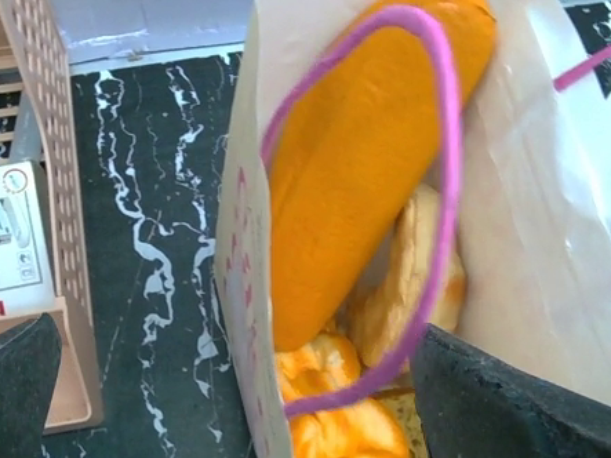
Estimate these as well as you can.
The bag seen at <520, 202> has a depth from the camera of 26.2 cm.
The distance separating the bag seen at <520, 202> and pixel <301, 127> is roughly 10.1 cm.
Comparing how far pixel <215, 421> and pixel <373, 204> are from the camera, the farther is pixel <215, 421>.
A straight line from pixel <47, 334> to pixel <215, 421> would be 29.2 cm long.
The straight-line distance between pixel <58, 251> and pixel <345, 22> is 22.0 cm.
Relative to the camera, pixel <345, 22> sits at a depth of 25.1 cm.
